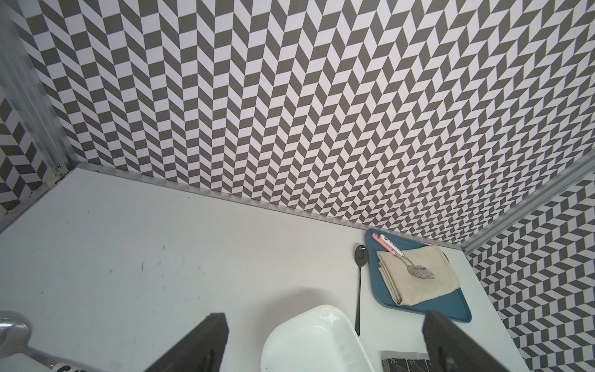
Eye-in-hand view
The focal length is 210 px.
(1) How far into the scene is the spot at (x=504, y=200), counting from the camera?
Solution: Approximately 647 mm.
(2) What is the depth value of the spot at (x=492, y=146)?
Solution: Close to 511 mm.
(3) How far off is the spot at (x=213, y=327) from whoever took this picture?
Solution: Around 87 mm.
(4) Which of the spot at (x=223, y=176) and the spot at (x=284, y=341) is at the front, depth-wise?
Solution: It looks like the spot at (x=284, y=341) is nearer.
